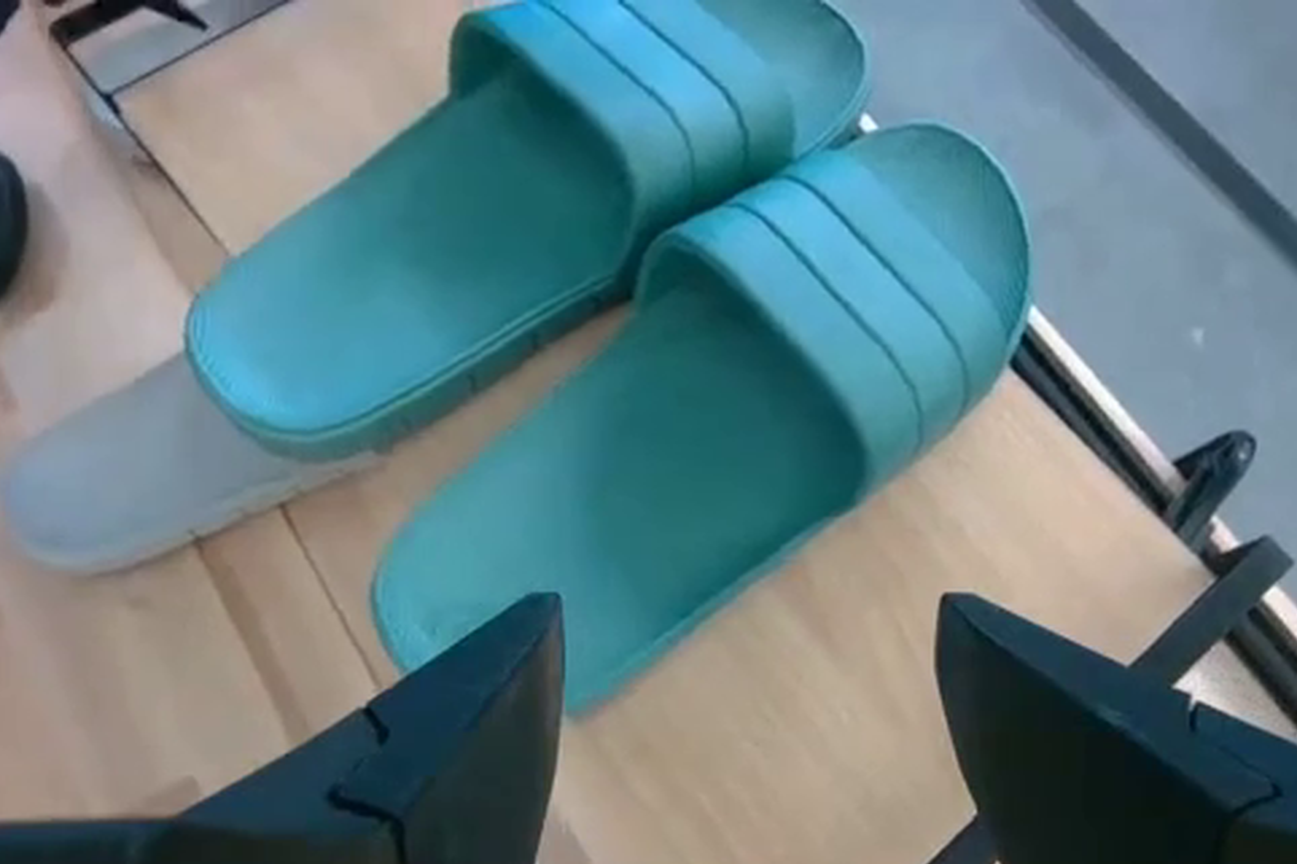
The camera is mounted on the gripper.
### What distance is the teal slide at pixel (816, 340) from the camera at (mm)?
243 millimeters

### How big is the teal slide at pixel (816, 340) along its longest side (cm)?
25.6 centimeters

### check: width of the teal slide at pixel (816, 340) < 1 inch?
nope

